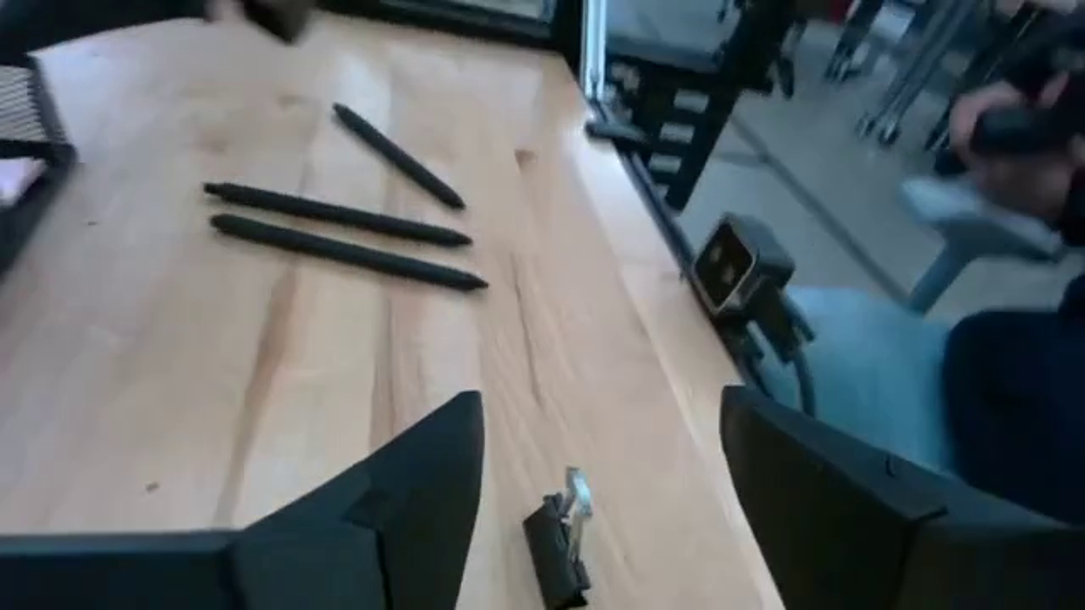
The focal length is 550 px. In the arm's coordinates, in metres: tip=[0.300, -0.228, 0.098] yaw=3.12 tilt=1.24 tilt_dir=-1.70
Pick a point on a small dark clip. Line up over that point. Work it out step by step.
Small dark clip: pixel (556, 541)
Going straight down, the gripper lands at: (489, 607)
Error right in the image ≈ 0.018 m
Error up in the image ≈ 0.017 m
Image right, in the arm's axes = (cos(yaw), sin(yaw)) = (cos(3.12), sin(3.12)) = (-1.000, 0.022)
Image up, in the arm's axes = (-sin(yaw), cos(yaw)) = (-0.022, -1.000)
Move = error right × image right + error up × image up = 0.018 × (-1.000, 0.022) + 0.017 × (-0.022, -1.000) = (-0.018, -0.017) m
Target = tip + move = (0.300, -0.228) + (-0.018, -0.017) = (0.282, -0.245) m
Distance to move = √((-0.018)² + (-0.017)²) = 0.025 m
Lined up to begin with (within 0.02 m)? 0.025 ≥ 0.02, so no
